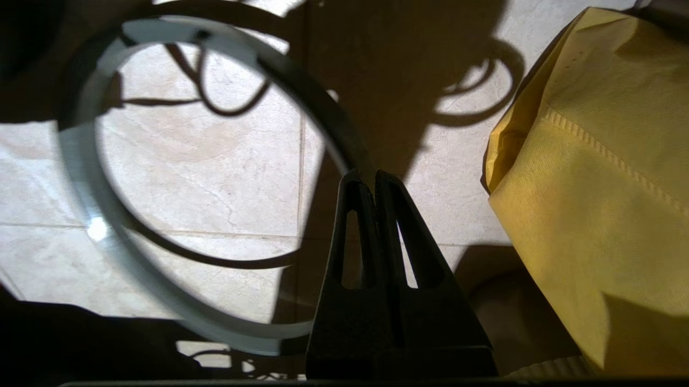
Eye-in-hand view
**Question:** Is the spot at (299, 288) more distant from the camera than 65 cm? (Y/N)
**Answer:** N

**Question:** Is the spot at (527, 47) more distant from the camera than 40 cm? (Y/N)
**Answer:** N

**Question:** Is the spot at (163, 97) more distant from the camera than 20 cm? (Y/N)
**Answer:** Y

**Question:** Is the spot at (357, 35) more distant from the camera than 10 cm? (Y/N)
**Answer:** Y

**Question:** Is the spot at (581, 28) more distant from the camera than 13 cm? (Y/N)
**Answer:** Y

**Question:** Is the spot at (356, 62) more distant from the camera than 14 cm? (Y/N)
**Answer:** Y

